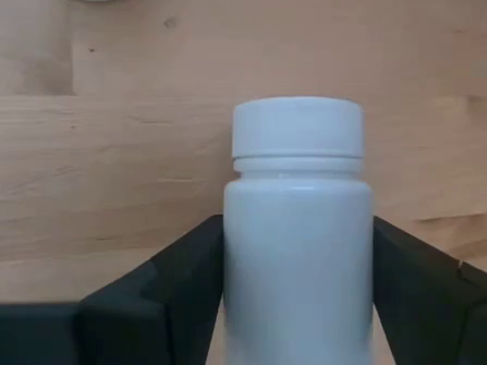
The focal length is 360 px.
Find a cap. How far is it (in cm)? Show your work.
Location: (284, 125)
Edges: (233, 127), (363, 127)
Span in pixels = 363 - 233 = 130 px
Physical span ≈ 3.2 cm
Depth = focal length × physical span / span in pixels = 360 × 3.2 / 130 = 8.9 cm
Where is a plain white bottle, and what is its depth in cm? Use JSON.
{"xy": [299, 197], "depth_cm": 7.8}
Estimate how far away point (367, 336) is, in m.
0.085
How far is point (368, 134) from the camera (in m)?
0.123
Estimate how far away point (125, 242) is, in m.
0.109
